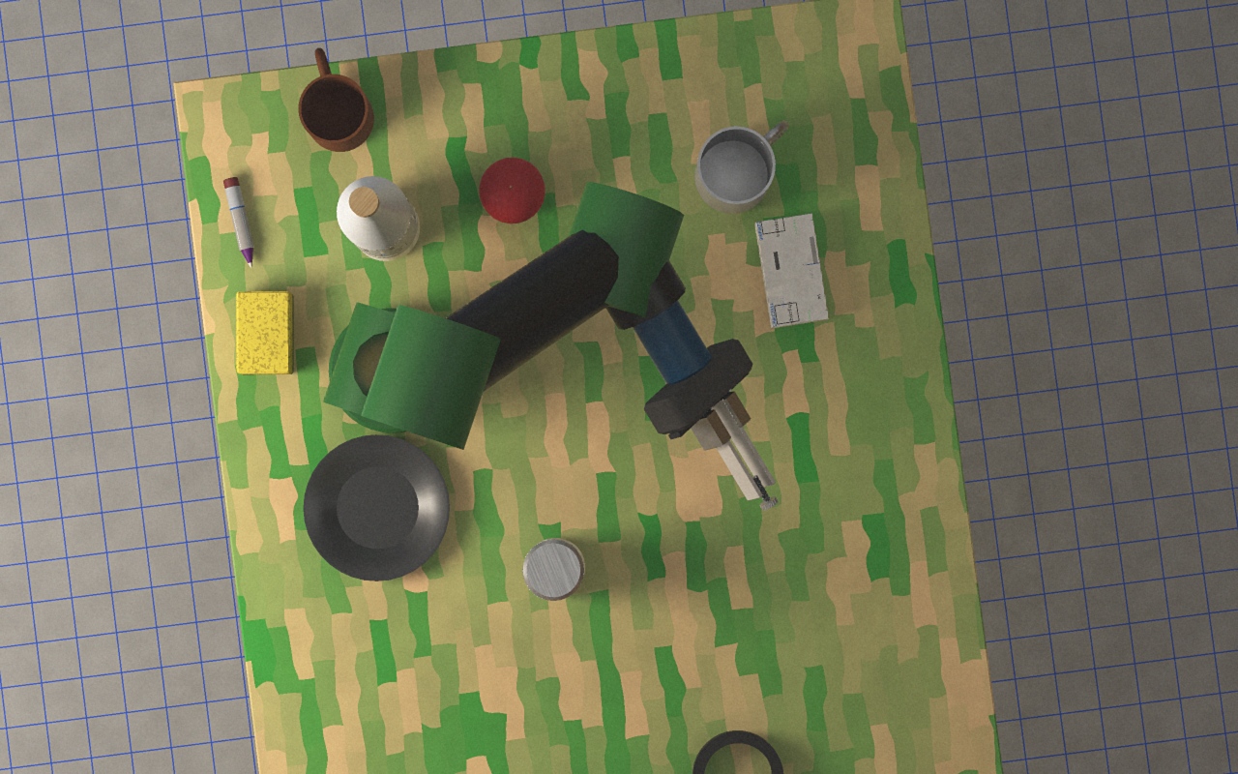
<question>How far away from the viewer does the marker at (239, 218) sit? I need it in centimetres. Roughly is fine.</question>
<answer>The distance from the camera to the marker at (239, 218) comes out to 334 cm.</answer>
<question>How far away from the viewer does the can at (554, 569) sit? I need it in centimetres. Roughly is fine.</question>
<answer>The distance from the camera to the can at (554, 569) comes out to 322 cm.</answer>
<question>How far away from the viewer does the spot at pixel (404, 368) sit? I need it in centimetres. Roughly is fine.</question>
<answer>The distance from the camera to the spot at pixel (404, 368) comes out to 287 cm.</answer>
